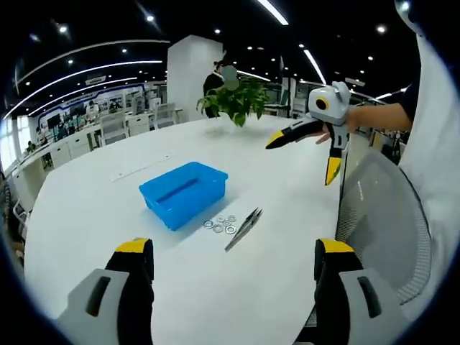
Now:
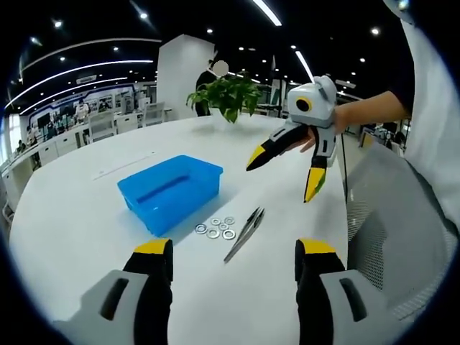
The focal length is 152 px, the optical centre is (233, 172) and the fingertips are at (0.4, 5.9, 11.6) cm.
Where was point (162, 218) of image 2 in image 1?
[178, 216]
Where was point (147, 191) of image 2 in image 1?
[165, 192]
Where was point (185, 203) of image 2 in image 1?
[196, 204]
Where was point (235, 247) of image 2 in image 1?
[234, 240]
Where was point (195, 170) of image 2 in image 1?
[204, 175]
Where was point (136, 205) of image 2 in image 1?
[156, 205]
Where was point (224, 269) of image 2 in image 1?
[224, 257]
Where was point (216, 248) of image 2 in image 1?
[220, 240]
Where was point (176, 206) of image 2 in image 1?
[189, 206]
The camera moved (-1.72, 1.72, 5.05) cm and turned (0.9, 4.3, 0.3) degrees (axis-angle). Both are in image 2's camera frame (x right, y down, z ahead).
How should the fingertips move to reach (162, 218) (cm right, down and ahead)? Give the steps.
Same point in image 1: (178, 216)
Lens distortion: too large to triangulate
Depth by eye ≈ 18.5 cm
Right of the camera ≈ -9.6 cm
Down from the camera ≈ 6.3 cm
Offset = (right, down, depth) - fingertips = (-9.6, 6.3, 18.5) - (0.4, 5.9, 11.6) = (-10.0, 0.4, 6.9) cm
Is that point where the fingertips would close? no
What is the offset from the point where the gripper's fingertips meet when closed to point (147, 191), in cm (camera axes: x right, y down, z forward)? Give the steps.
Same point in image 1: (165, 192)
Lens distortion: too large to triangulate
Depth by eye ≈ 27.0 cm
Right of the camera ≈ -17.2 cm
Down from the camera ≈ 3.8 cm
Offset = (right, down, depth) - fingertips = (-17.2, 3.8, 27.0) - (0.4, 5.9, 11.6) = (-17.6, -2.1, 15.4) cm
Is that point where the fingertips would close? no
